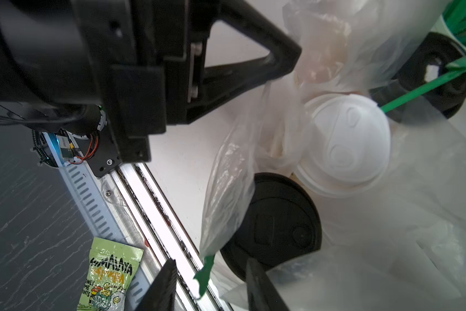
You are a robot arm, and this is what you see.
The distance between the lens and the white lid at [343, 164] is six inches.
